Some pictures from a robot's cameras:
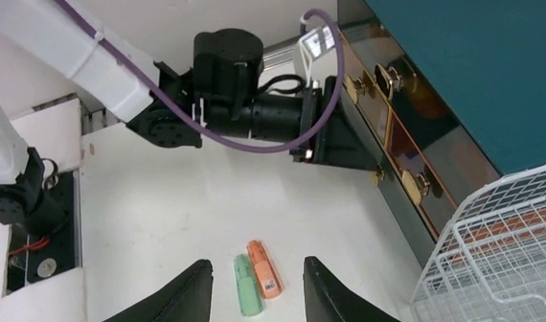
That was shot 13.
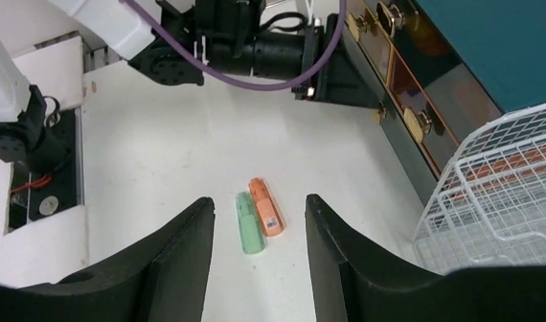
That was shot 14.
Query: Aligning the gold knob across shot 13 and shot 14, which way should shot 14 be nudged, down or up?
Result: Down
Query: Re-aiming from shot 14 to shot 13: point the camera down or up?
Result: Up
